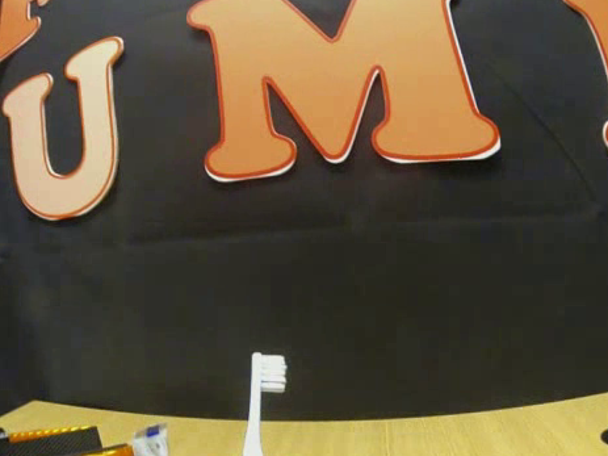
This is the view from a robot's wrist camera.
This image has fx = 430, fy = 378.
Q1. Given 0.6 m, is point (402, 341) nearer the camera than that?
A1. Yes

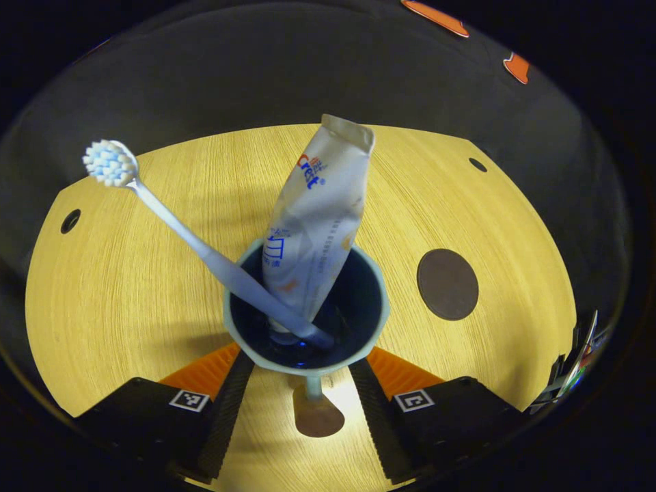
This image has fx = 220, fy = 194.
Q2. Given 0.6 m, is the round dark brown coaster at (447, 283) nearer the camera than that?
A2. Yes

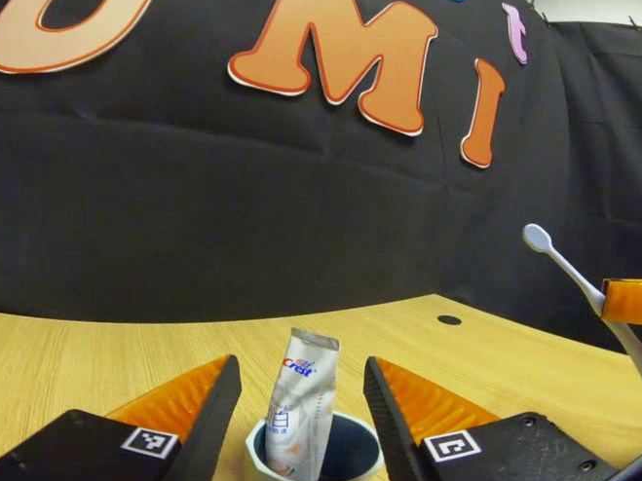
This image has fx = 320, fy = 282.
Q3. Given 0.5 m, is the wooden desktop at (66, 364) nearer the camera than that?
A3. Yes

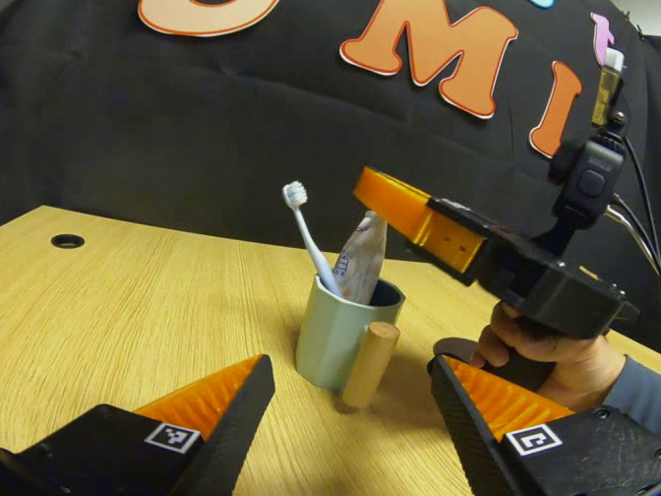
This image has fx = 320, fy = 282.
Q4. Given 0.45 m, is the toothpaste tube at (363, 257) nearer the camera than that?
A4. Yes

